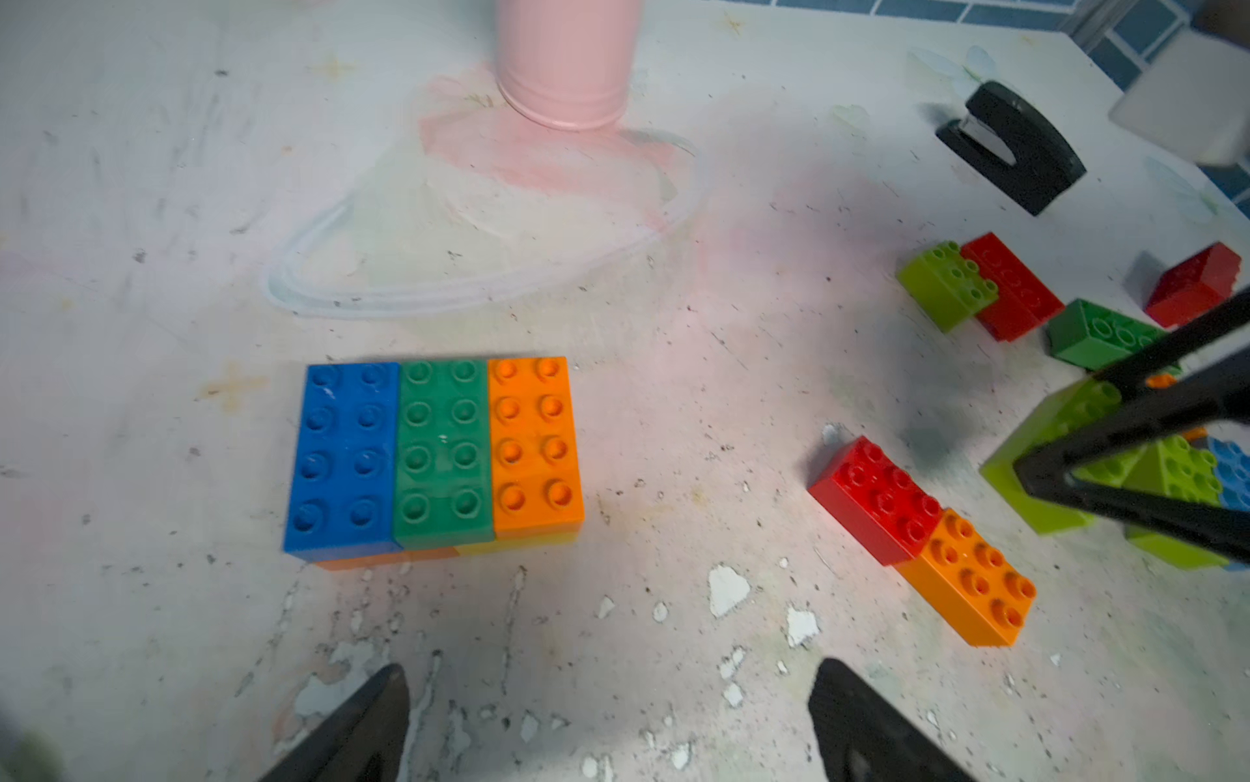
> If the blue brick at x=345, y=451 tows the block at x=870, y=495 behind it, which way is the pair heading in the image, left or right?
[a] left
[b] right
[a]
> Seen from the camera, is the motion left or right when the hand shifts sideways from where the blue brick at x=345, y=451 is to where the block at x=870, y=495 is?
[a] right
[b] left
[a]
